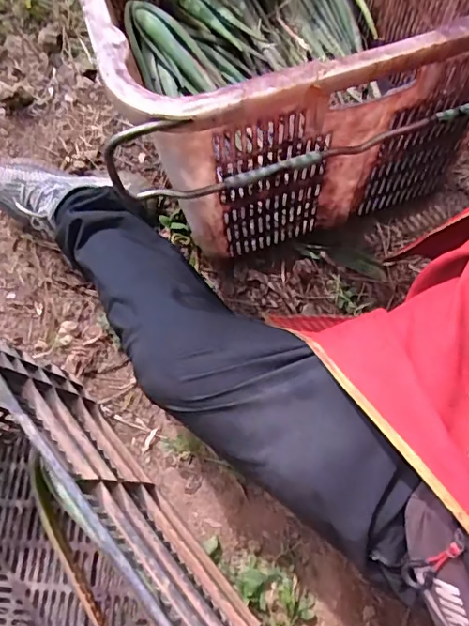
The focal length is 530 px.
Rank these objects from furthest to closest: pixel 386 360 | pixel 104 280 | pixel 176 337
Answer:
pixel 104 280 > pixel 176 337 > pixel 386 360

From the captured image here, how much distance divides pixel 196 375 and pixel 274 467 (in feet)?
0.334

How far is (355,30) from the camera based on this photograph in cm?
76.4

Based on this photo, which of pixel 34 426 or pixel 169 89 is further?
pixel 169 89

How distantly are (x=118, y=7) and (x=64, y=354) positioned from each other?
515 mm

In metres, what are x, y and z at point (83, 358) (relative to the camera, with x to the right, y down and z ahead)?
(-0.196, 0.057, 0.731)

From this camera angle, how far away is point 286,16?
78.3 cm

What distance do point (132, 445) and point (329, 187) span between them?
0.402 m

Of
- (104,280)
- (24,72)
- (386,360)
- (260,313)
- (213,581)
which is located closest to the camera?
(386,360)

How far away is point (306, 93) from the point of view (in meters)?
0.469

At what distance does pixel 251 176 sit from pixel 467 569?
1.254 feet

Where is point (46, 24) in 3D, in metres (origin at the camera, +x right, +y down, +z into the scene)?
(-0.301, -0.470, 0.874)

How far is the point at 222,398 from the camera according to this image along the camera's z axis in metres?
0.466

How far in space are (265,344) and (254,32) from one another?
1.744 feet

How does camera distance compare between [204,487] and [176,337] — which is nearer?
[176,337]

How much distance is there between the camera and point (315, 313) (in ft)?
2.368

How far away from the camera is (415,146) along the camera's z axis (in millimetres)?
606

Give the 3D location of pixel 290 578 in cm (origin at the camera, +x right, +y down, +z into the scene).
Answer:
(6.2, 28.1, 57.9)

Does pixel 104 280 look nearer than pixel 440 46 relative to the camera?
No

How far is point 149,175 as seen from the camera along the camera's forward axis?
2.690ft

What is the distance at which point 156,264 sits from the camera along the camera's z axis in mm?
632

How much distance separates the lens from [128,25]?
779 mm

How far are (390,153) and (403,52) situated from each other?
0.168 meters
